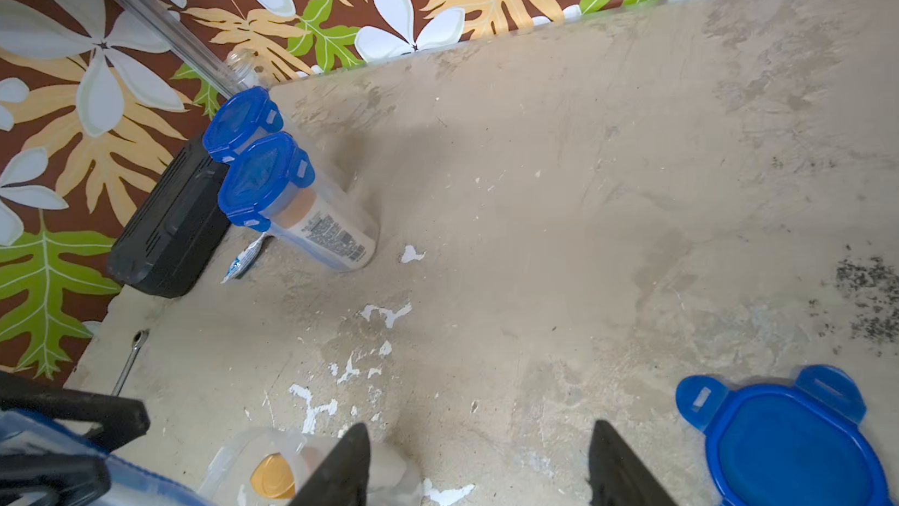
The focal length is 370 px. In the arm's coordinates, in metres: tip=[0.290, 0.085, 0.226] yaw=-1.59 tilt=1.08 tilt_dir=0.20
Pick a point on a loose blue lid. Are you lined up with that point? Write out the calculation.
Loose blue lid: at (794, 468)
Spot straight below the gripper: (589, 472)
Offset right in the picture ~ 0.122 m
Offset up in the picture ~ 0.001 m
Picture right, in the arm's axes = (cos(yaw), sin(yaw)) = (cos(-1.59), sin(-1.59)) = (-0.019, -1.000)
Picture up, in the arm's axes = (-sin(yaw), cos(yaw)) = (1.000, -0.019)
Move = offset right * picture right + offset up * picture up = 0.122 * (-0.019, -1.000) + 0.001 * (1.000, -0.019) = (-0.001, -0.122) m
Goal = tip + move = (0.290, 0.085) + (-0.001, -0.122) = (0.289, -0.037) m
Distance to move = sqrt((-0.001)**2 + (-0.122)**2) = 0.122 m
Lined up (within 0.02 m)? 0.122 >= 0.02, so no
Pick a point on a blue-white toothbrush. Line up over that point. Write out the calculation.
Blue-white toothbrush: at (147, 502)
Spot straight below the gripper: (589, 472)
Offset right in the picture ~ -0.156 m
Offset up in the picture ~ -0.016 m
Picture right, in the arm's axes = (cos(yaw), sin(yaw)) = (cos(-1.59), sin(-1.59)) = (-0.019, -1.000)
Picture up, in the arm's axes = (-sin(yaw), cos(yaw)) = (1.000, -0.019)
Move = offset right * picture right + offset up * picture up = -0.156 * (-0.019, -1.000) + (-0.016) * (1.000, -0.019) = (-0.013, 0.156) m
Goal = tip + move = (0.290, 0.085) + (-0.013, 0.156) = (0.277, 0.241) m
Distance to move = sqrt((-0.013)**2 + 0.156**2) = 0.157 m
Lined up before the move (within 0.02 m)? 0.157 >= 0.02, so no
